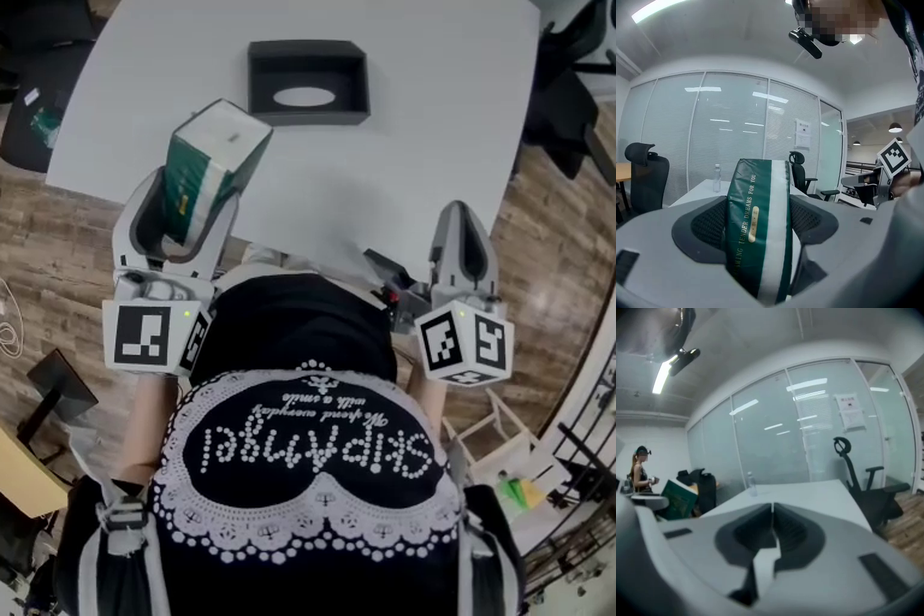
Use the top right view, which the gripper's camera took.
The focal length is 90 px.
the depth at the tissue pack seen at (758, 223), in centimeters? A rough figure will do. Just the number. 7
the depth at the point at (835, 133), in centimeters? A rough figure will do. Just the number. 189
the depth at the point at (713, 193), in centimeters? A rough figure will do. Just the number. 58
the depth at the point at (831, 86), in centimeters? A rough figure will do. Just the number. 183
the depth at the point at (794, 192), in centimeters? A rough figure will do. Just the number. 83
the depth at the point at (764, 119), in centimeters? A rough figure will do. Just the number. 129
